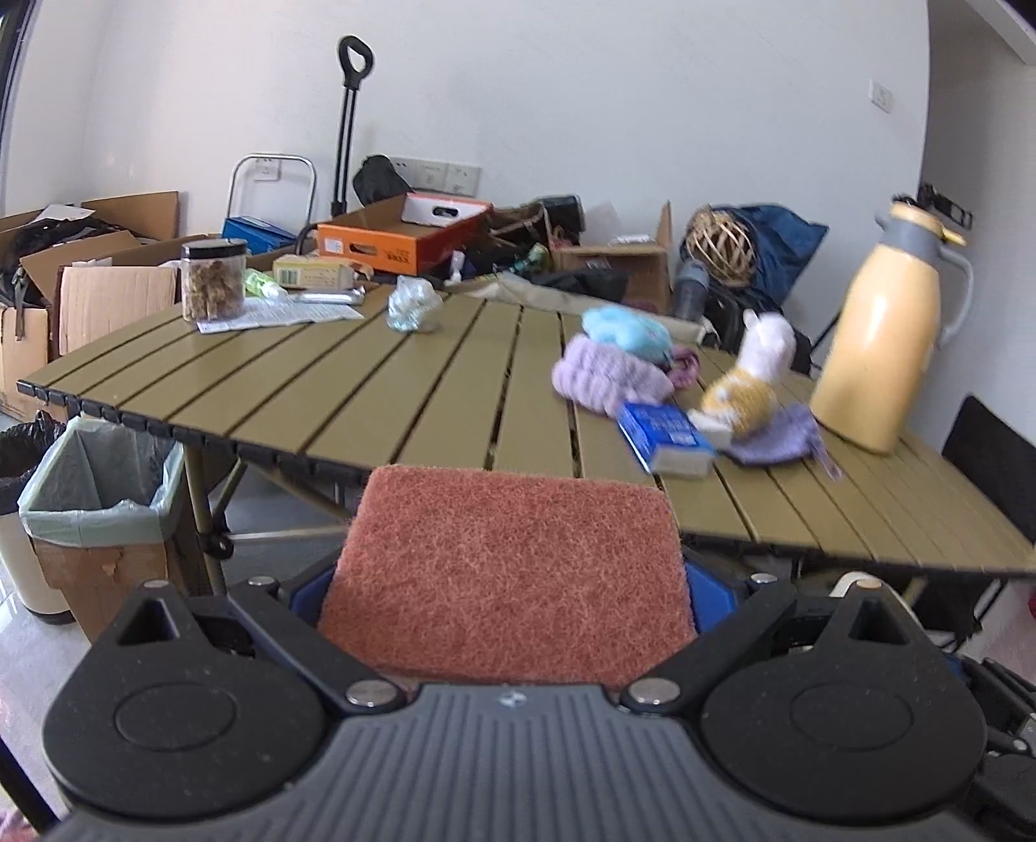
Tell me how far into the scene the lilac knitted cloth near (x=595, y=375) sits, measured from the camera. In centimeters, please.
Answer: It's 41 cm away.
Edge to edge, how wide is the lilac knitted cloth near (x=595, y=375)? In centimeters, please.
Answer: About 6 cm, judging by the image.
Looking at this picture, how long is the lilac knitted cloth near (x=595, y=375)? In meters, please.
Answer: 0.09 m or so.
